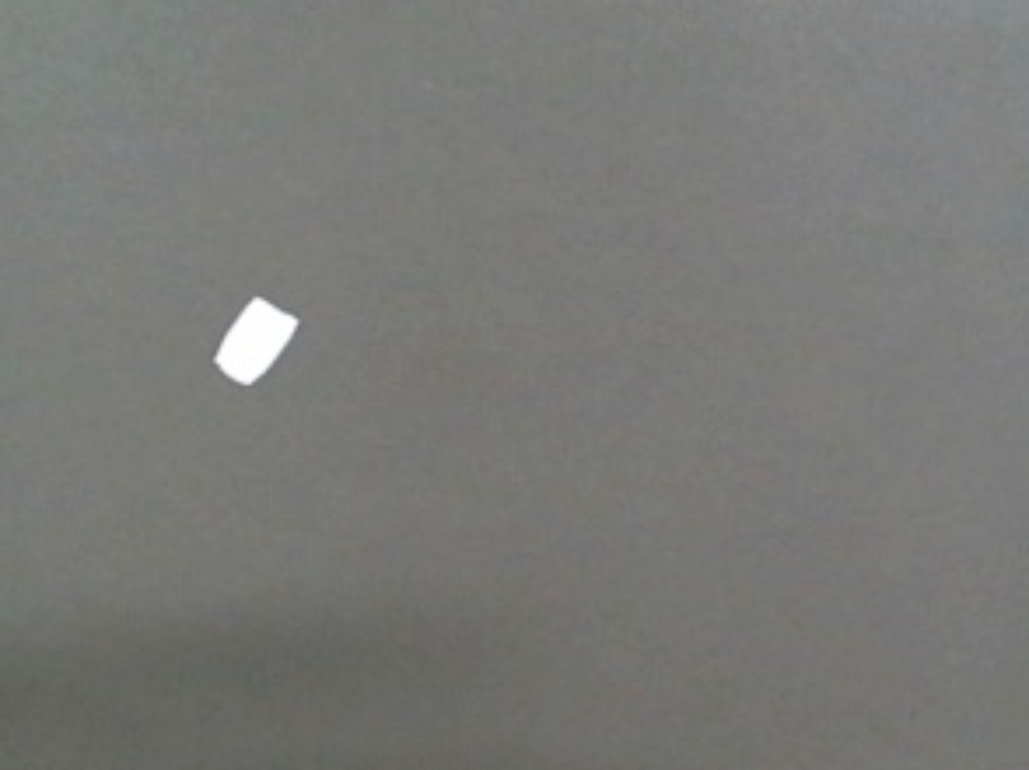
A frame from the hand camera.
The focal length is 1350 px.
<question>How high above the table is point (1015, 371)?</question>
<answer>Its height is 0.0 cm.</answer>
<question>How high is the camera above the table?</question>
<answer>The camera is at 47.9 cm.</answer>
